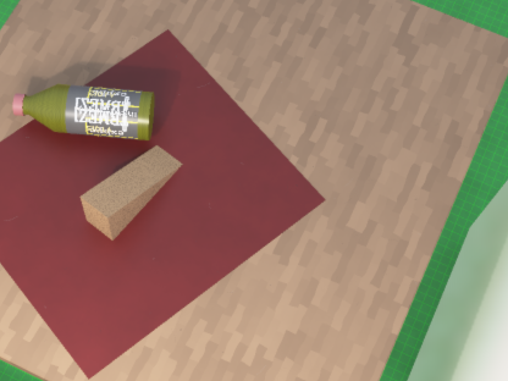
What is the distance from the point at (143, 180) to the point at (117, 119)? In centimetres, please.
9.0 centimeters

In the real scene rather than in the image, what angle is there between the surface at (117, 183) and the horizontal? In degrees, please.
28°

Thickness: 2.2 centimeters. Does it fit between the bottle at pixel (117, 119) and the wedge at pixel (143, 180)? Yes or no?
No

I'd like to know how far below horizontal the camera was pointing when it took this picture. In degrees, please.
65°

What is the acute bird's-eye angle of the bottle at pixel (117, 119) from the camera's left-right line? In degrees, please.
4°

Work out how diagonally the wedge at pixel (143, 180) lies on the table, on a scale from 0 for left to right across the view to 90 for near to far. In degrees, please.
52°

